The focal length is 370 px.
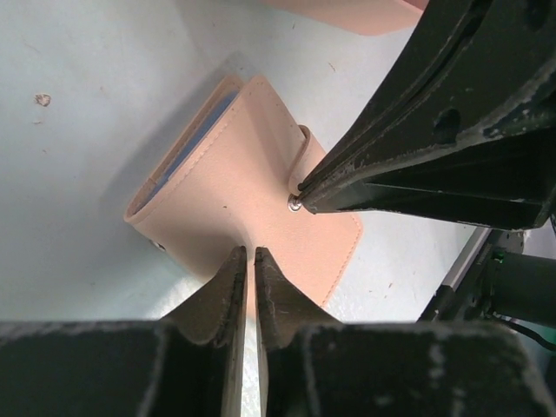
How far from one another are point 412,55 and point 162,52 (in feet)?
0.28

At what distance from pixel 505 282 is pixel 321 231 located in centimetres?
26.7

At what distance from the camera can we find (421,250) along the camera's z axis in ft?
0.97

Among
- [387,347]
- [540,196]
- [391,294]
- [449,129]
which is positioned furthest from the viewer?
[391,294]

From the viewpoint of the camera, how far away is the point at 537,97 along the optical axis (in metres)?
0.06

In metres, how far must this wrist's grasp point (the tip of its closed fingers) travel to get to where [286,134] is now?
0.05

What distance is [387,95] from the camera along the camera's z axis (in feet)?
0.36

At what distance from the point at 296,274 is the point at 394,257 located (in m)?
0.12

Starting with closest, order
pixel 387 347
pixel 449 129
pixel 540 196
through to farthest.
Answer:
pixel 387 347 → pixel 449 129 → pixel 540 196

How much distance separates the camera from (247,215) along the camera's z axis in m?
0.15

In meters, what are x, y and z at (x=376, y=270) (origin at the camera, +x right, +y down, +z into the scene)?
(0.065, 0.041, 0.253)

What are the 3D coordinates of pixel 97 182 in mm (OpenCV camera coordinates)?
(-61, -9, 123)

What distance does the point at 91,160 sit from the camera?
0.397ft

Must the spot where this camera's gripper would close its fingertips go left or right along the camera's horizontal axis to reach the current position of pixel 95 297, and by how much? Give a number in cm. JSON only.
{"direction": "left", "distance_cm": 5.3}

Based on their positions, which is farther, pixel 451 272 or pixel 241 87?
pixel 451 272

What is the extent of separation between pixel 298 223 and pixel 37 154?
10.4 cm

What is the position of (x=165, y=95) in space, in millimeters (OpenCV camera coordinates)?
(-42, -43, 137)

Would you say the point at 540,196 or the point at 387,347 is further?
the point at 540,196

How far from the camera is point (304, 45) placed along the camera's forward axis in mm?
187

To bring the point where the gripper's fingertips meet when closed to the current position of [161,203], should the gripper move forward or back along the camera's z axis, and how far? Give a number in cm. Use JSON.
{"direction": "back", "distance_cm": 2.3}

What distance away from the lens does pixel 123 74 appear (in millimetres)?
126

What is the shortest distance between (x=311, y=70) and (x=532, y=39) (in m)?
0.14

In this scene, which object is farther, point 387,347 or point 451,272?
point 451,272

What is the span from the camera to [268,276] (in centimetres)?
10.6

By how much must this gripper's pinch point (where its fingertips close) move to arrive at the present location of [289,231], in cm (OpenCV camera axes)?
(1.6, -0.8, 1.6)

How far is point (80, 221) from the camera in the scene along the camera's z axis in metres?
0.12

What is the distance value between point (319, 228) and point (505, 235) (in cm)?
30.9
